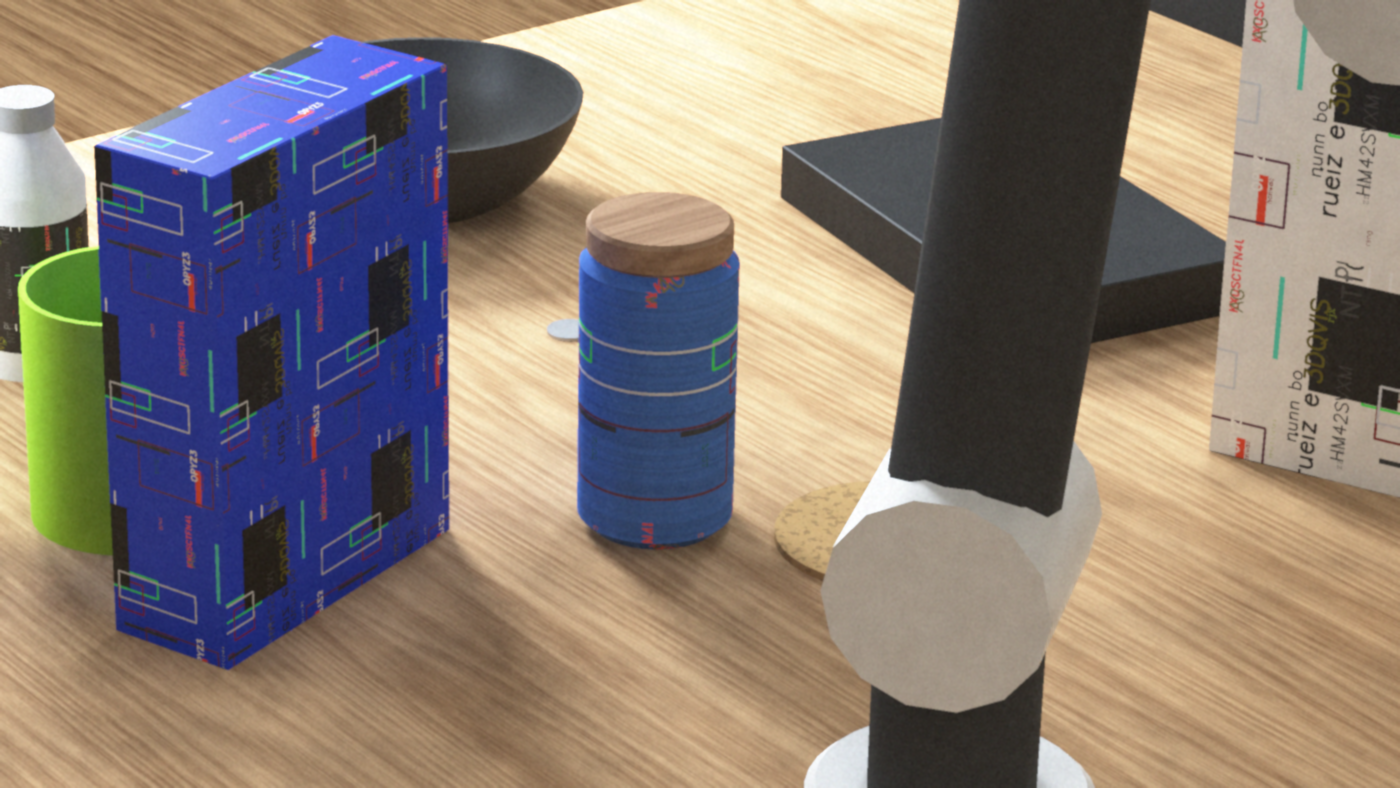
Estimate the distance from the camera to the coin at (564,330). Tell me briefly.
About 6.5 ft.
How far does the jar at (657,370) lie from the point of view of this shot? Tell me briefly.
Estimated at 5.7 ft.
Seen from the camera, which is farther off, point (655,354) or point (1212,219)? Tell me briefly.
It's point (1212,219).
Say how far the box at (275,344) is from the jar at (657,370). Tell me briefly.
About 0.6 ft apart.
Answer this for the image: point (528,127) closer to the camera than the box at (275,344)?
no
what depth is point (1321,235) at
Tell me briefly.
Roughly 6.0 ft from the viewpoint.
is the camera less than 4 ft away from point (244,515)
no
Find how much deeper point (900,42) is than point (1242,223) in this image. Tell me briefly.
I'd say 1.8 ft.
